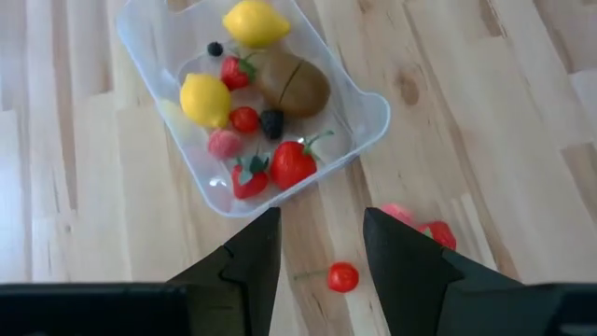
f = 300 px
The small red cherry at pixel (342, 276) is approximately 24 millimetres in width.
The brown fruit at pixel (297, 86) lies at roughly 245 millimetres from the camera.
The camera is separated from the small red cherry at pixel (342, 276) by 237 millimetres.
